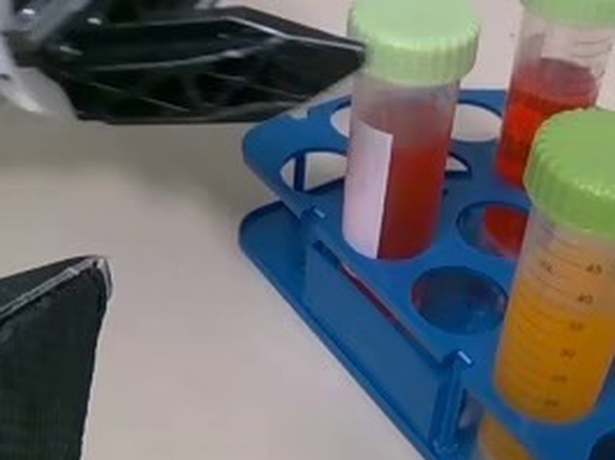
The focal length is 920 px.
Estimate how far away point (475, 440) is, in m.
0.259
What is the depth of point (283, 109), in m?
0.235
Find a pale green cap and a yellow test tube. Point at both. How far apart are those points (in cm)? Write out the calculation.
Pale green cap: at (419, 31), depth ~ 23.1 cm
Yellow test tube: at (604, 174), depth ~ 18.9 cm
Gap across the image ~ 5.1 cm
Depth gap = 23.1 - 18.9 = 4.2 cm
Total distance = sqrt(gap across the image**2 + depth gap**2) = sqrt(5.1**2 + 4.2**2) = 6.6 cm
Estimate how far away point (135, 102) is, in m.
0.246
